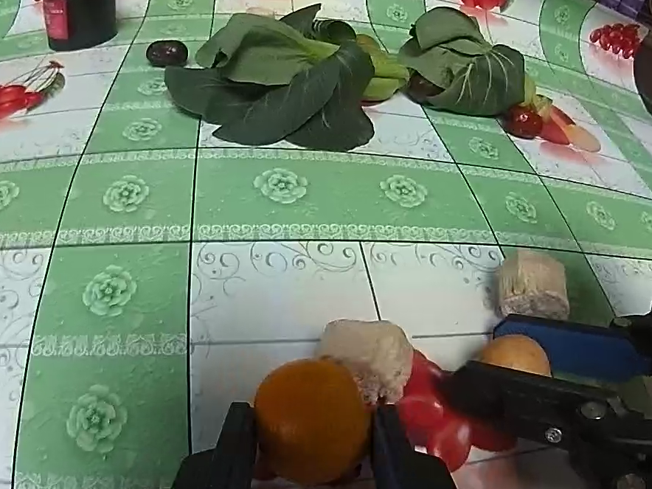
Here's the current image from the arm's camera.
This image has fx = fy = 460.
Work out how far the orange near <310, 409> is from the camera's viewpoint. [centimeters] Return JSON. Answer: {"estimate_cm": 10.8}
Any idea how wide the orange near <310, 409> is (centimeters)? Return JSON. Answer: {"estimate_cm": 2.8}
